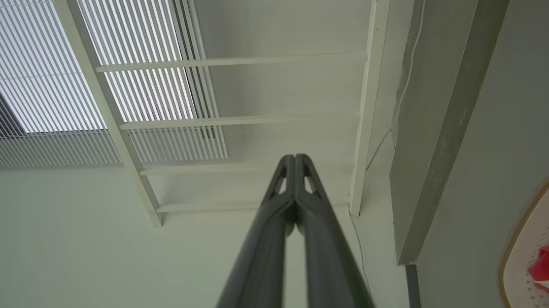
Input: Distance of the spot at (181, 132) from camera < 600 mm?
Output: nope
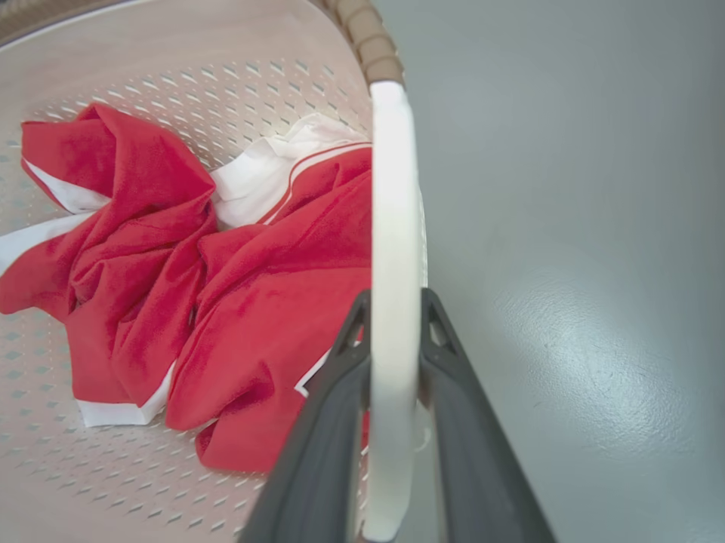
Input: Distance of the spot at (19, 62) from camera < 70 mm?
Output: nope
